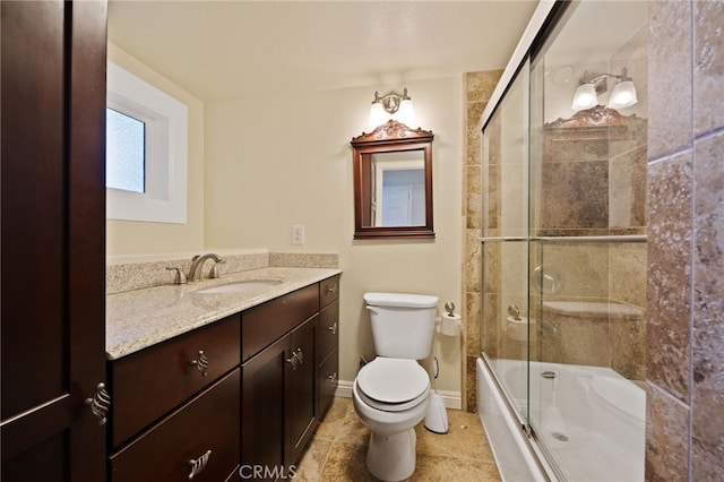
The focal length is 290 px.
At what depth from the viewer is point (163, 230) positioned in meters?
1.78

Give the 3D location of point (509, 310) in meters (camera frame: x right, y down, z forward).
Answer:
(0.81, 0.38, 1.58)

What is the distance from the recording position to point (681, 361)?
0.36 metres

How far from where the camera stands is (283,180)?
6.62ft

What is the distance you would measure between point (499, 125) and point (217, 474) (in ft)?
6.35

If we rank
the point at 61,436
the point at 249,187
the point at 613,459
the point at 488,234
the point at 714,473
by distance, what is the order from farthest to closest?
the point at 249,187 → the point at 488,234 → the point at 613,459 → the point at 61,436 → the point at 714,473

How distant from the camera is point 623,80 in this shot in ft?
4.11

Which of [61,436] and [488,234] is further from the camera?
[488,234]

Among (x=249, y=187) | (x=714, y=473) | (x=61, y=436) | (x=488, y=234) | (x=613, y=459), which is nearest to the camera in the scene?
(x=714, y=473)

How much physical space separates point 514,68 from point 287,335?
5.14ft

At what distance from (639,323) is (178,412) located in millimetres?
1736

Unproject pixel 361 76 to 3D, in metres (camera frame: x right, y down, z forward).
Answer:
(0.00, -1.03, 1.79)

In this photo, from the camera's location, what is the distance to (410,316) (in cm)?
166

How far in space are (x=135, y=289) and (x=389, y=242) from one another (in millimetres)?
1328

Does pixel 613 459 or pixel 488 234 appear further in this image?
pixel 488 234

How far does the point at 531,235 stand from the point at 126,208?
209 cm

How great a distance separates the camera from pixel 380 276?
6.18ft

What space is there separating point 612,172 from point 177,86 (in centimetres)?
254

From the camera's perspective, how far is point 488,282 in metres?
1.75

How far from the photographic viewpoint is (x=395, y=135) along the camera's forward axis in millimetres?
1832

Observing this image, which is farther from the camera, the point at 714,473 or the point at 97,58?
the point at 97,58

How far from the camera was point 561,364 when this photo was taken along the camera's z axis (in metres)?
1.41

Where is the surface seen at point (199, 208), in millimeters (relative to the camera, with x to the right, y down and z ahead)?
(-1181, -235, 2078)
